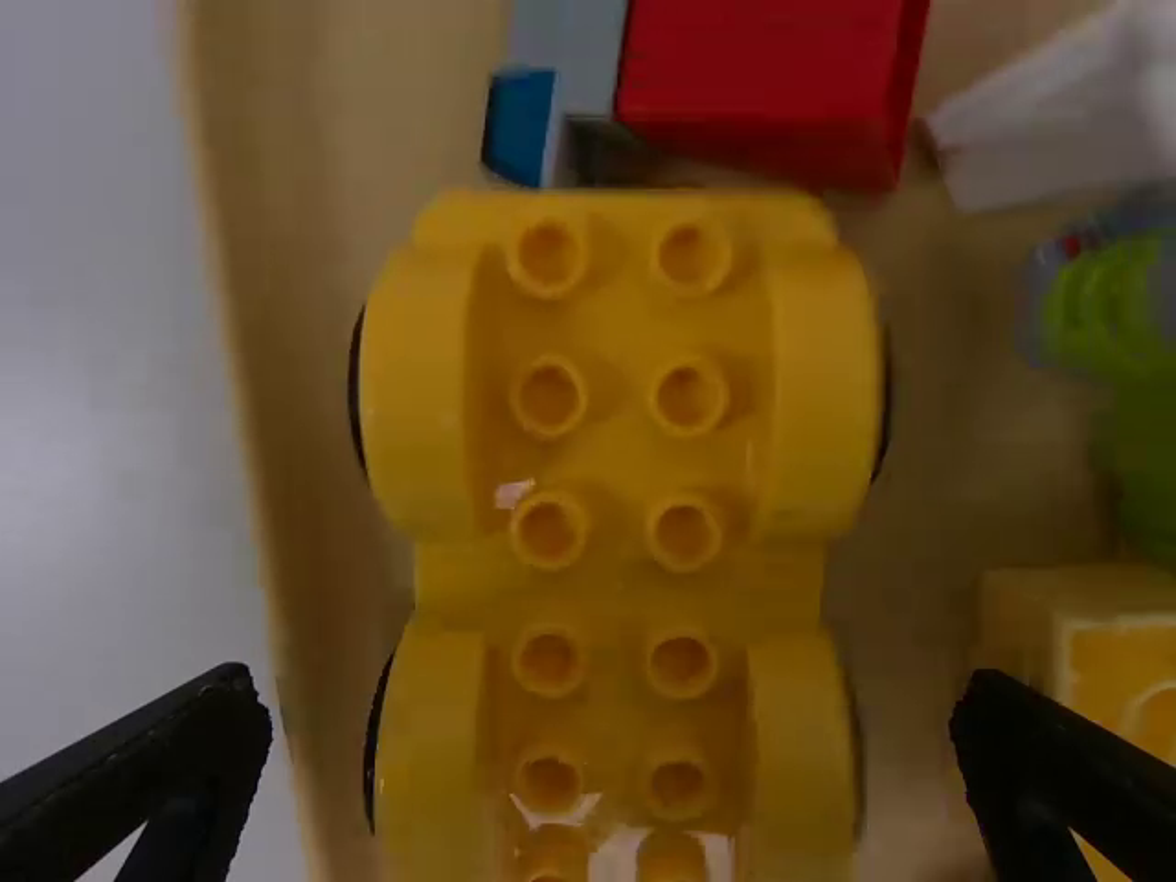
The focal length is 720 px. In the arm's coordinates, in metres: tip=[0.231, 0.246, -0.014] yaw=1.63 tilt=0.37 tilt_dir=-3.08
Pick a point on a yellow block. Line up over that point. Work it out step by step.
Yellow block: at (1103, 642)
Going straight down, the gripper lands at: (607, 708)
Offset right in the picture: about 0.063 m
Offset up in the picture: about 0.010 m
Picture right, in the arm's axes = (cos(yaw), sin(yaw)) = (cos(1.63), sin(1.63)) = (-0.059, 0.998)
Picture up, in the arm's axes = (-sin(yaw), cos(yaw)) = (-0.998, -0.059)
Move = offset right * picture right + offset up * picture up = 0.063 * (-0.059, 0.998) + 0.010 * (-0.998, -0.059) = (-0.014, 0.062) m
New position = tip + move = (0.231, 0.246) + (-0.014, 0.062) = (0.217, 0.308) m
Distance to move = sqrt((-0.014)^2 + 0.062^2) = 0.064 m
Lined up to begin with (within 0.02 m)? 0.064 >= 0.02, so no
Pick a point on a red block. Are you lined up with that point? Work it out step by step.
Red block: at (774, 83)
Going straight down, the gripper lands at: (607, 708)
Offset right in the picture: about 0.018 m
Offset up in the picture: about 0.075 m
Picture right, in the arm's axes = (cos(yaw), sin(yaw)) = (cos(1.63), sin(1.63)) = (-0.059, 0.998)
Picture up, in the arm's axes = (-sin(yaw), cos(yaw)) = (-0.998, -0.059)
Move = offset right * picture right + offset up * picture up = 0.018 * (-0.059, 0.998) + 0.075 * (-0.998, -0.059) = (-0.076, 0.014) m
New position = tip + move = (0.231, 0.246) + (-0.076, 0.014) = (0.155, 0.260) m
Distance to move = sqrt((-0.076)^2 + 0.014^2) = 0.077 m
Lined up (within 0.02 m)? 0.077 >= 0.02, so no
